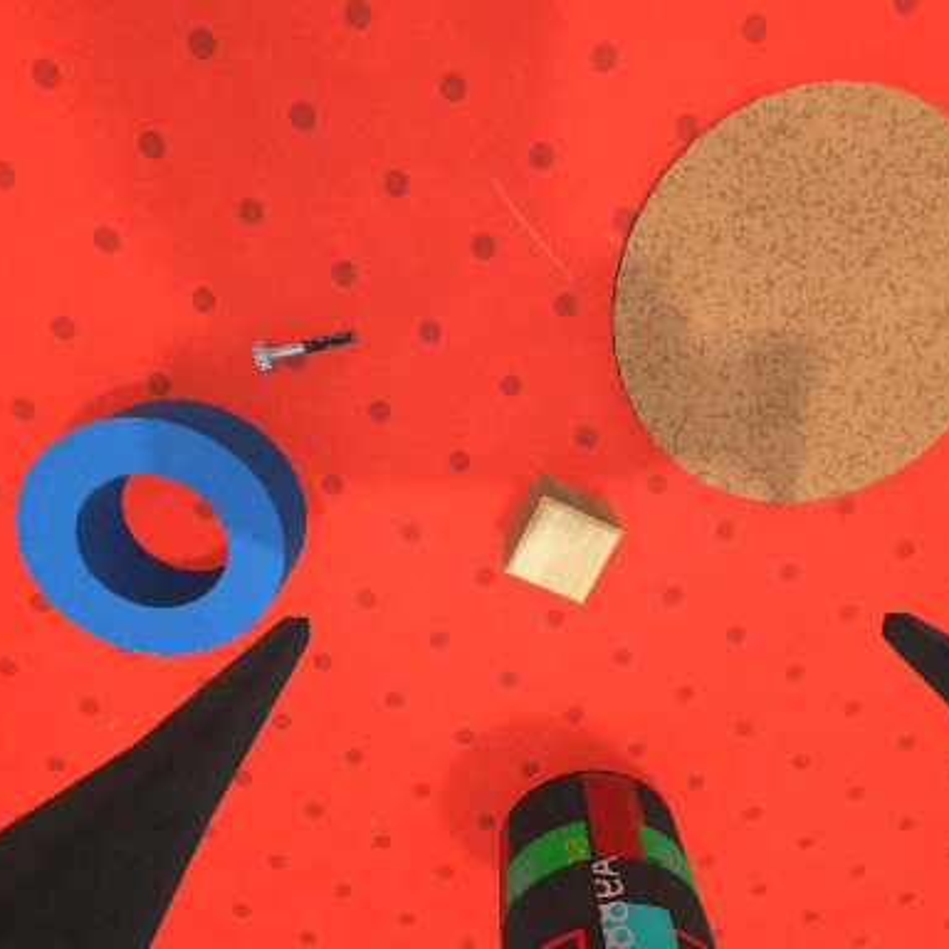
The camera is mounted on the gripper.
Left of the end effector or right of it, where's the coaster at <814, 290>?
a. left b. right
b.
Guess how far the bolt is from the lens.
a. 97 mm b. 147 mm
b.
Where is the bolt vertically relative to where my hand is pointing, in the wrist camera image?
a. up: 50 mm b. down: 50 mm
a.
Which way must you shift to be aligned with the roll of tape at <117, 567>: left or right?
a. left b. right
a.
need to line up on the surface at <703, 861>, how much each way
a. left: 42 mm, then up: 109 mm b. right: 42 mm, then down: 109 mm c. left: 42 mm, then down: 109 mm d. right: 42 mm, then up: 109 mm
b.
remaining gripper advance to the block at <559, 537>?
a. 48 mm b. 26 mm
b.
